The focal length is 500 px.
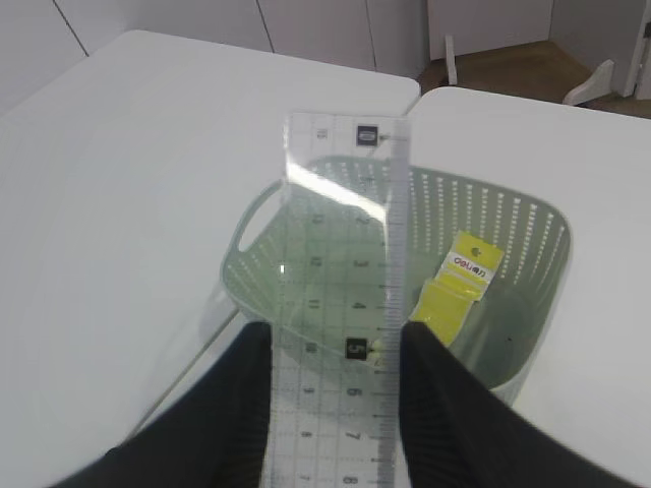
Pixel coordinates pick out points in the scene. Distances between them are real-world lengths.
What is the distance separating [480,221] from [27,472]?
38.5cm

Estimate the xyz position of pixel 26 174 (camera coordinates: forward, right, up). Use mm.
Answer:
(651, -386, 68)

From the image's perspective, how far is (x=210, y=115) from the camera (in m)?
0.653

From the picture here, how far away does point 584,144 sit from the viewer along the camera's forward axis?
47.2 cm

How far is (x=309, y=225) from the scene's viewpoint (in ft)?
0.384

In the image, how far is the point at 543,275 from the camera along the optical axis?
1.142 ft

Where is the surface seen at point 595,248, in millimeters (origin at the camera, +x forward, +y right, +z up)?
(397, 212, -17)

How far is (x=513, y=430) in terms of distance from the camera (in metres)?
0.076

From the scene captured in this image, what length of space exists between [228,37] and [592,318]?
0.959m

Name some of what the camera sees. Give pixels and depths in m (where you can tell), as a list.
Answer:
- transparent ruler (346, 203)
- yellow waste paper (459, 290): 0.383 m
- sage green basket (508, 234): 0.360 m

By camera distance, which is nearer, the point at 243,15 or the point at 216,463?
the point at 216,463

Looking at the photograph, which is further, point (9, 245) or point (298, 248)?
point (9, 245)

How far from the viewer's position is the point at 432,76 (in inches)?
74.05

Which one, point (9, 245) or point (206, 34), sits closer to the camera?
point (9, 245)

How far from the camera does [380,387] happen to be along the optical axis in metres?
0.119

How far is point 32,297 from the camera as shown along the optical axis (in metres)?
0.499

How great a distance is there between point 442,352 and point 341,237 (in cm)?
3.4

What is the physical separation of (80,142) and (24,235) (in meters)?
0.163
